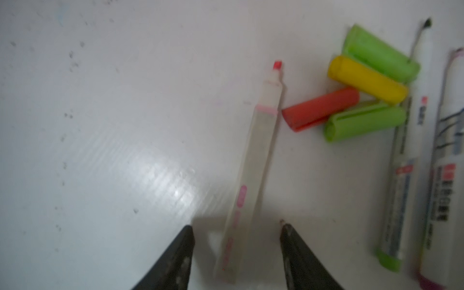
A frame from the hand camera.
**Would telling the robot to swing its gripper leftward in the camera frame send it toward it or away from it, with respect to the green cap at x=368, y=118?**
Away from it.

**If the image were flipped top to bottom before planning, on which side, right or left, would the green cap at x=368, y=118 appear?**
Right.

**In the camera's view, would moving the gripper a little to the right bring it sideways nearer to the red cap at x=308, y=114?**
Yes.

